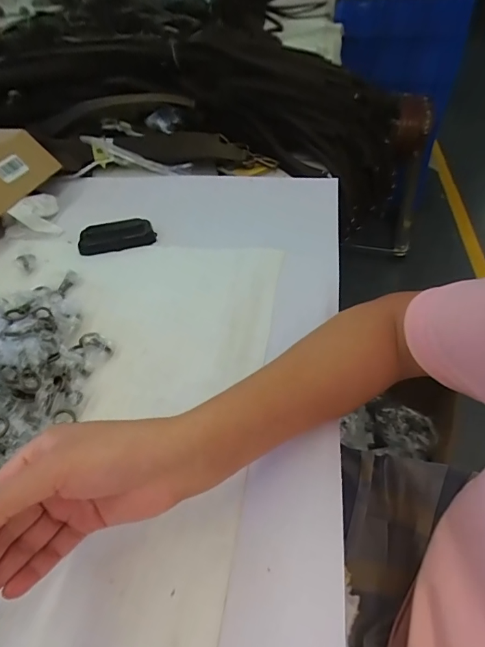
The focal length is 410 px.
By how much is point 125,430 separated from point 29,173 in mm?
558

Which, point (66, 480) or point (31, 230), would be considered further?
point (31, 230)

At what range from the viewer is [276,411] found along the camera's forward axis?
307 mm

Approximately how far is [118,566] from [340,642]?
0.167 metres

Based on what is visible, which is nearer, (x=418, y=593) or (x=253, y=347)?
(x=418, y=593)

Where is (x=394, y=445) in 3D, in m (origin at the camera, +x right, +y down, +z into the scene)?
(0.349, 0.280, 0.940)

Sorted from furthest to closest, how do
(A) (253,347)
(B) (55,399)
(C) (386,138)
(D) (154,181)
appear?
1. (C) (386,138)
2. (D) (154,181)
3. (A) (253,347)
4. (B) (55,399)

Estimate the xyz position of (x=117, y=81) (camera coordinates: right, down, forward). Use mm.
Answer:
(-237, -457, 773)

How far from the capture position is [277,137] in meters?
0.720

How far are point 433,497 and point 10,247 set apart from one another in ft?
2.078

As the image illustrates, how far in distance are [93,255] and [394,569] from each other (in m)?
0.515

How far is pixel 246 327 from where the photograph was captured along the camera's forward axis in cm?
46.1

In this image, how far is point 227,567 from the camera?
0.299m

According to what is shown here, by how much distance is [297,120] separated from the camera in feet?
2.350

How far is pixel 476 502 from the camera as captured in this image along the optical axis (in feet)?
0.939

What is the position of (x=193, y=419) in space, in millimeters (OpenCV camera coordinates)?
(-34, 67, 285)

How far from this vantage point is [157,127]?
2.421 feet

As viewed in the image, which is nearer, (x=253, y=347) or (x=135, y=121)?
(x=253, y=347)

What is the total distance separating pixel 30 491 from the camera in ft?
0.794

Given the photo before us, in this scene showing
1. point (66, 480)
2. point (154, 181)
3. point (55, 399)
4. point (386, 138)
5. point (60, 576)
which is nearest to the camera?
point (66, 480)

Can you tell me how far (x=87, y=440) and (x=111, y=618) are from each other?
139 millimetres

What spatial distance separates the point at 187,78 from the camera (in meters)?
0.785

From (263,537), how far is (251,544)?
0.034ft
